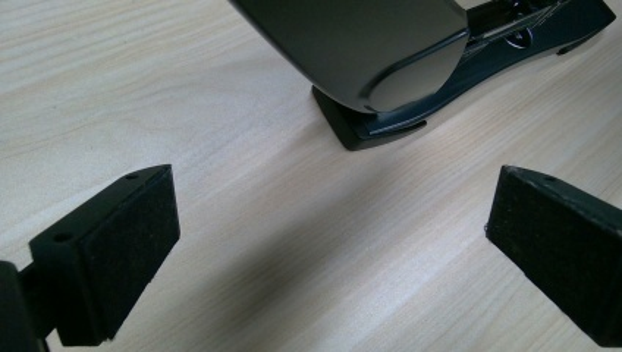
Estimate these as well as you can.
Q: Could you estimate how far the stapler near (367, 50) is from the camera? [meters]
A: About 0.080m.
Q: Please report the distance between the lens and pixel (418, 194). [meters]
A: About 0.170m.
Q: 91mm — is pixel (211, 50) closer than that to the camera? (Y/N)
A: N.
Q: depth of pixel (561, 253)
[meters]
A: About 0.072m.
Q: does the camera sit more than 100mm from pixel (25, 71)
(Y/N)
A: Y.
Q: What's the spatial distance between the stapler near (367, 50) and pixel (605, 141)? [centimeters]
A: About 22.1cm.
